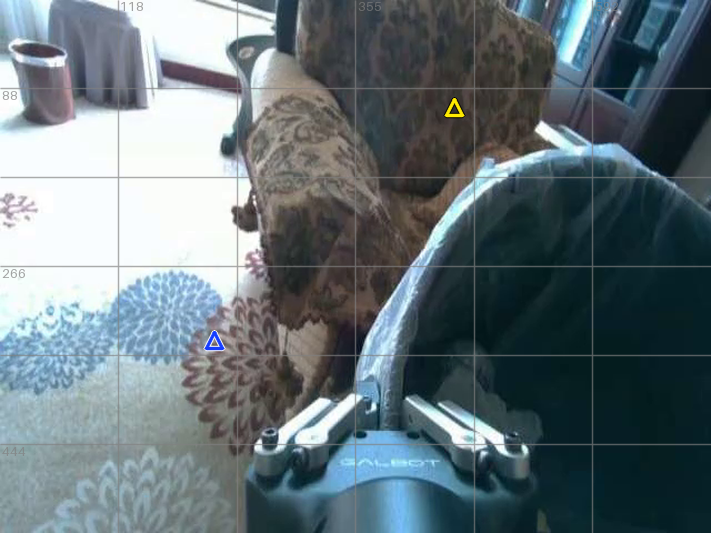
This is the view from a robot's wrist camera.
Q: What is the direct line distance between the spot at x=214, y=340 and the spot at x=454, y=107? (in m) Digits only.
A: 1.028
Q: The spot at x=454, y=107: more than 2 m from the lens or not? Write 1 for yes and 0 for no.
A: 0
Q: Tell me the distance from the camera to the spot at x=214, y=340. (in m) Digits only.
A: 1.268
